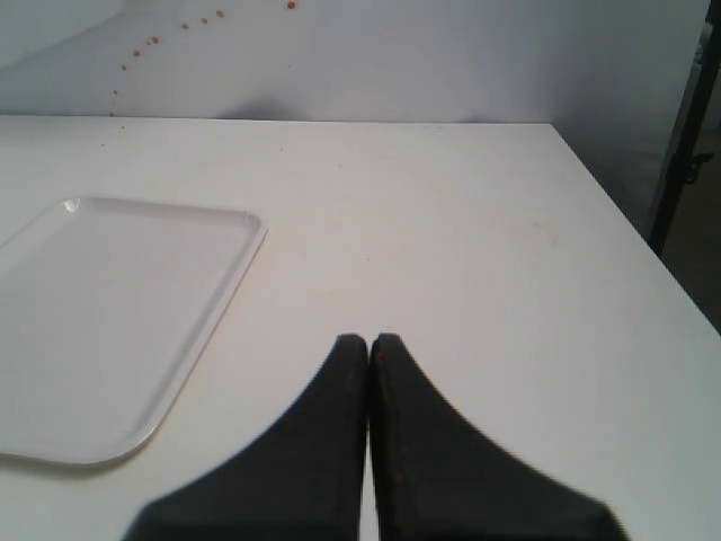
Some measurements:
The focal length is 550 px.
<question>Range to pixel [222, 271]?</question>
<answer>about 0.451 metres</answer>
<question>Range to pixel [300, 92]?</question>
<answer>about 0.728 metres</answer>
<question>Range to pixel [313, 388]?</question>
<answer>about 0.091 metres</answer>
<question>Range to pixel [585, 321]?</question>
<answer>about 0.411 metres</answer>
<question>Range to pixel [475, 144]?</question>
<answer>about 0.686 metres</answer>
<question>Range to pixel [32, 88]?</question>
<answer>about 0.716 metres</answer>
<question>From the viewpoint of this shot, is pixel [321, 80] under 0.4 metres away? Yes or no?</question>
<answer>no</answer>
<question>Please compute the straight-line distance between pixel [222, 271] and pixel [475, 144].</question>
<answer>about 0.376 metres</answer>
